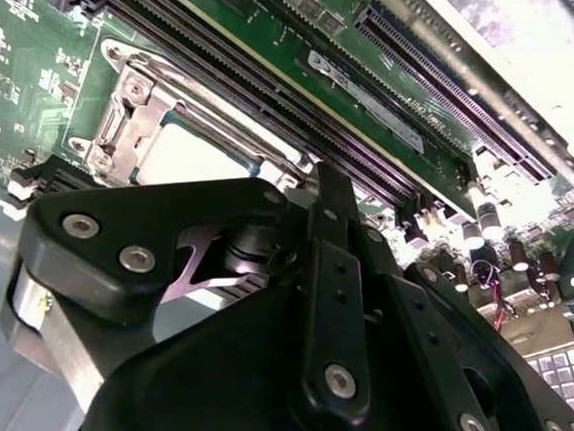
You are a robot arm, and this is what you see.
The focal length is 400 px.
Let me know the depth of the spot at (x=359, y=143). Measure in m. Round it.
about 0.15 m
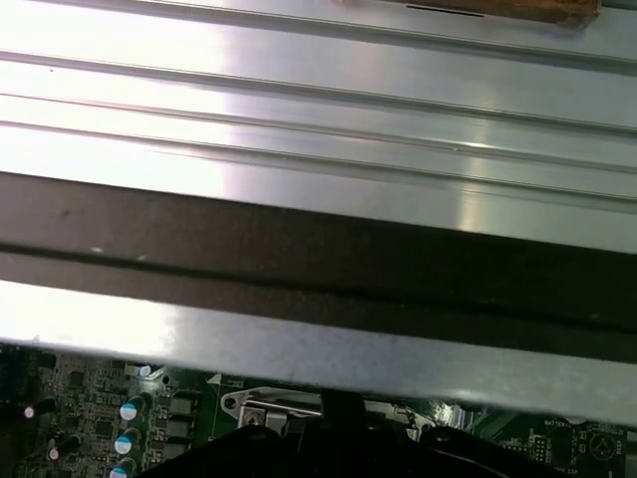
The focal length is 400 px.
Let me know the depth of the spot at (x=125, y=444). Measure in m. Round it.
about 0.18 m
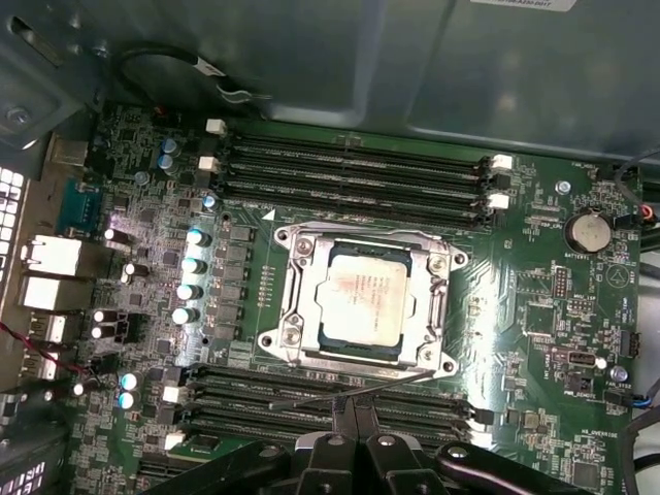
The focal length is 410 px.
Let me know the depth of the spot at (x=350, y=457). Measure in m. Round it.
about 0.10 m
